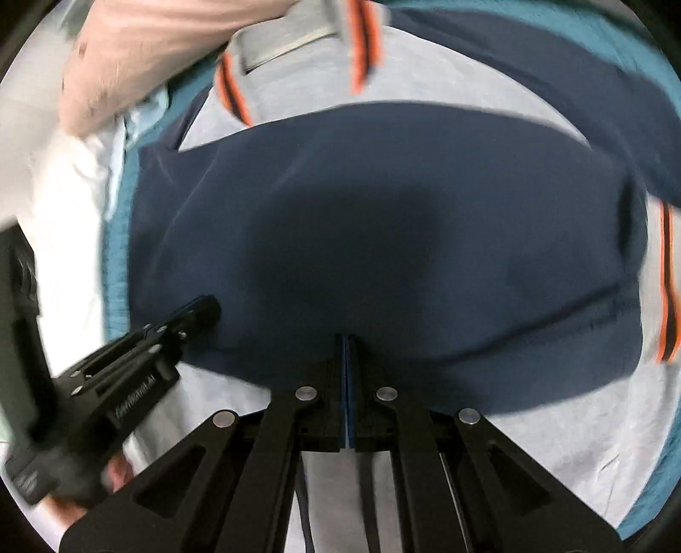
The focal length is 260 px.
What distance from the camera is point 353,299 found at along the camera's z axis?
125 mm

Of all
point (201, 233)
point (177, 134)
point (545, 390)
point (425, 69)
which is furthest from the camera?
point (177, 134)

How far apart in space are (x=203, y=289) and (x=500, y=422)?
0.621 feet

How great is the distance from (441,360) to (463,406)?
0.03 meters

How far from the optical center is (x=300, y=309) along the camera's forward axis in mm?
134

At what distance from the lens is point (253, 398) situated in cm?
14.2

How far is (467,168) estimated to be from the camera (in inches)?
4.35

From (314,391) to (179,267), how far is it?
0.15 meters

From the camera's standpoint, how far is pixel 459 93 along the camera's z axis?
0.362 ft

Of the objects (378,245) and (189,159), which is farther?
(189,159)

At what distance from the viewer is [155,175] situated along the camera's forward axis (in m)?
0.20

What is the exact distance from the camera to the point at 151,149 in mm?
215

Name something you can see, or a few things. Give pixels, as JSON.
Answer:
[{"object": "cuff", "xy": [666, 281]}]

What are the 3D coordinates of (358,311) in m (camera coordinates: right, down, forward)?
(0.008, 0.015, 0.124)

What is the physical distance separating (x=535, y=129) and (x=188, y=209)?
0.772 ft

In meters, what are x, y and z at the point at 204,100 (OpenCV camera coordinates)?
(-0.134, -0.174, 0.188)

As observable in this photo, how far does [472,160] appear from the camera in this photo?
109 millimetres

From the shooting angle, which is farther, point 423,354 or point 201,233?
point 201,233
